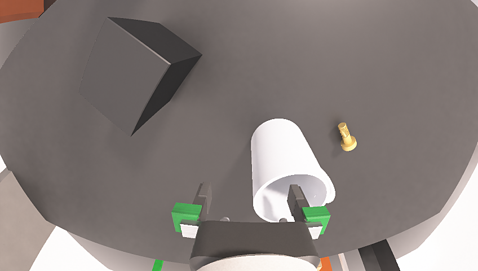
**Compute the lateral displacement of the box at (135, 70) from the center of the fingertips.**
0.08 metres left

**What two moves in the plane perpendicular to the gripper's axis would put the TCP in line with the mug?**
0.03 metres right, 0.03 metres up

**if the hand moves 0.21 metres straight ahead, does it still fall short of the point at (239, 140)**
No

**Give the along-axis distance from the fingertip plane to the mug.**
~0.01 metres

**Looking at the image, is the bolt situated on the gripper's left or right?**
Right

**If the end effector travels 0.1 metres straight along where it's pointed, does it stop short of the bolt?**
No

**Depth reading at the box?**
~0.11 metres

